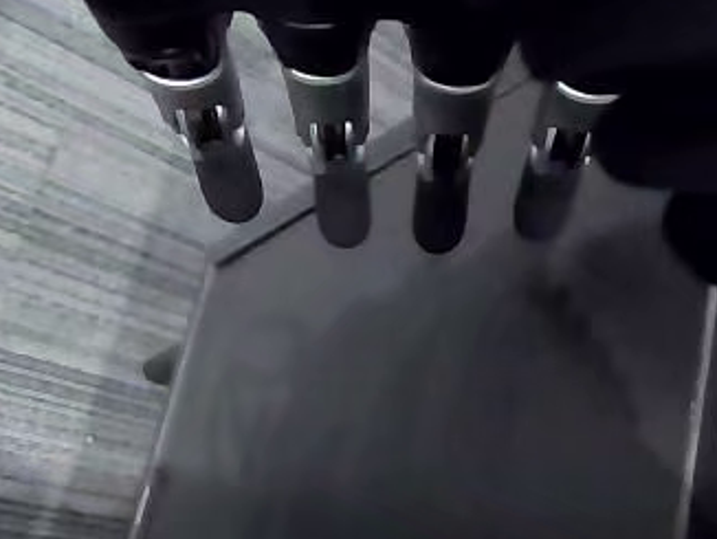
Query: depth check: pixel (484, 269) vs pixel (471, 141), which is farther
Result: Pixel (484, 269).
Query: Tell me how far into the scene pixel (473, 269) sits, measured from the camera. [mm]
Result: About 175 mm.
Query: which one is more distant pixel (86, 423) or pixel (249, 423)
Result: Pixel (86, 423).
